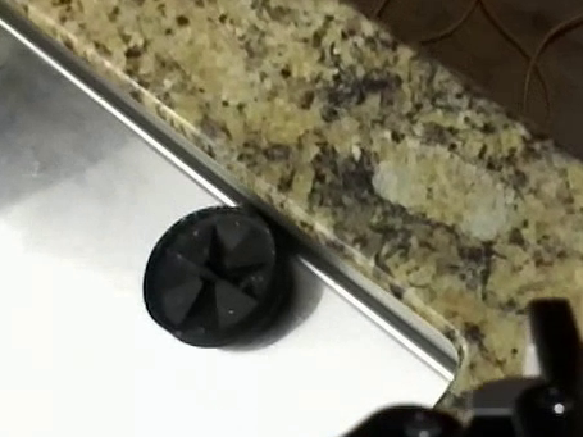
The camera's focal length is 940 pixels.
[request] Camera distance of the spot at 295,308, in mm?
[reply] 561 mm
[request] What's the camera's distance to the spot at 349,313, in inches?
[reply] 21.6 in
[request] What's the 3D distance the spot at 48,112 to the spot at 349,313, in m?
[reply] 0.246 m
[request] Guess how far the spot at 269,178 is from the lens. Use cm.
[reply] 41.0 cm
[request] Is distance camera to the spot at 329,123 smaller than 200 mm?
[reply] no
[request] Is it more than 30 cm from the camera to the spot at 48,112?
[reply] yes
